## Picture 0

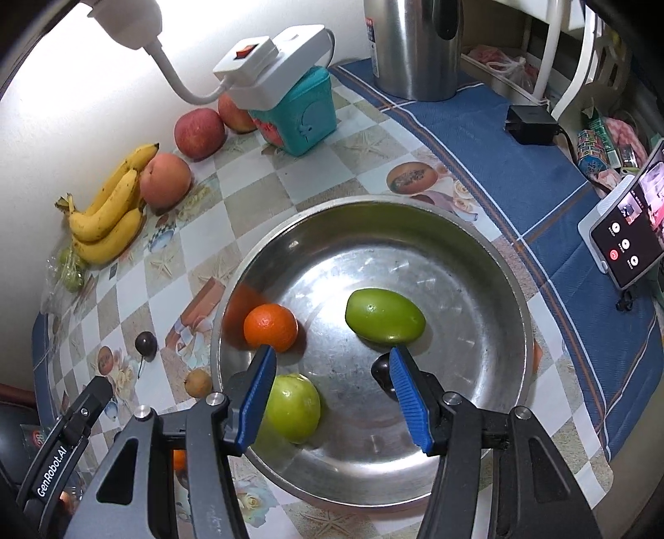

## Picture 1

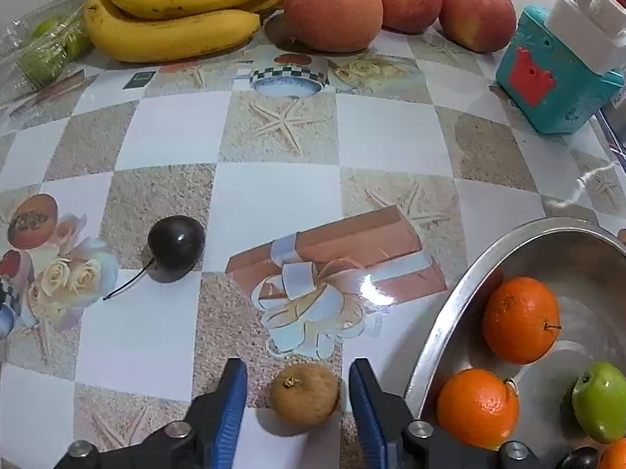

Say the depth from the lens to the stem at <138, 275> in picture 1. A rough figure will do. ~15 cm.
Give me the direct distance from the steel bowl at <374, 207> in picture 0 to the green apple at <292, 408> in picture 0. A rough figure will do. ~16 cm.
